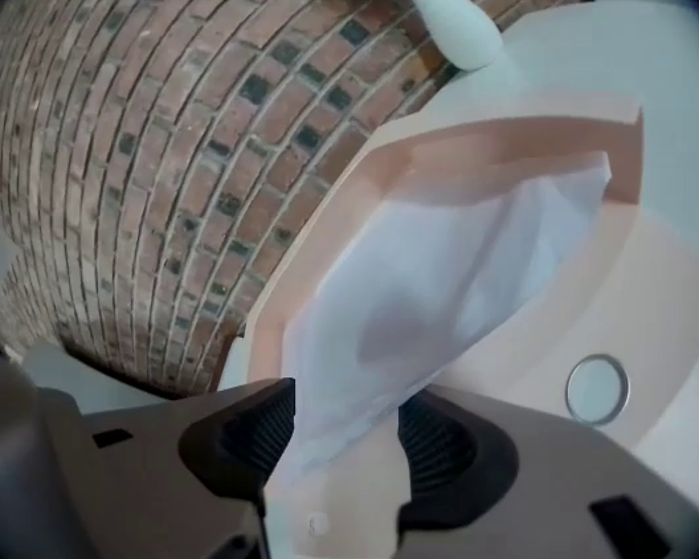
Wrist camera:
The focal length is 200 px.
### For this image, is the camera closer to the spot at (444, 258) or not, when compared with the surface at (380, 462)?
No.

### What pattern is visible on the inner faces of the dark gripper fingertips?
Parallel ridges

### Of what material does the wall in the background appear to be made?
Brick

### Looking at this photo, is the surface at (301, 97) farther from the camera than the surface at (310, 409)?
Yes.

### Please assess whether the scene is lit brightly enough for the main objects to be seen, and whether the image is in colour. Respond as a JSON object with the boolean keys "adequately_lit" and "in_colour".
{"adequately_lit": true, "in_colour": true}

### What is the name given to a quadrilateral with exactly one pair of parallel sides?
A trapezium (trapezoid in American English)

